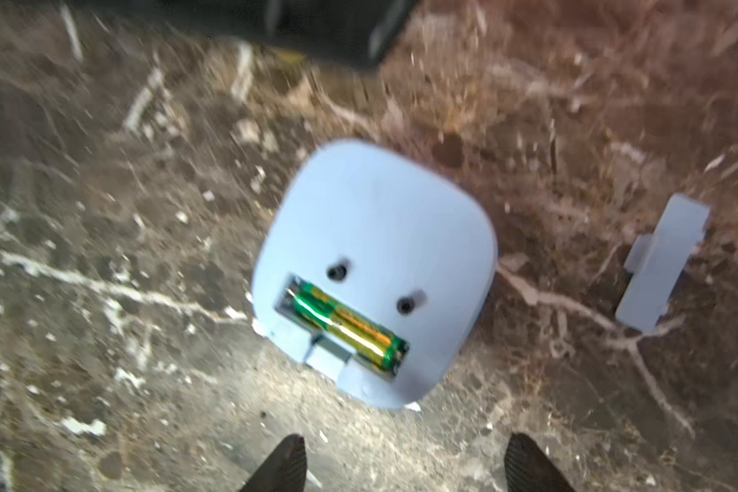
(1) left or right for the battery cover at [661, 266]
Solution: right
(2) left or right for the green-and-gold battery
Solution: left
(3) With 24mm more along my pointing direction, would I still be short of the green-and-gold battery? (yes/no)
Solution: yes
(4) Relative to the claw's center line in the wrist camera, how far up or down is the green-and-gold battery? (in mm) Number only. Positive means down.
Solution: -11
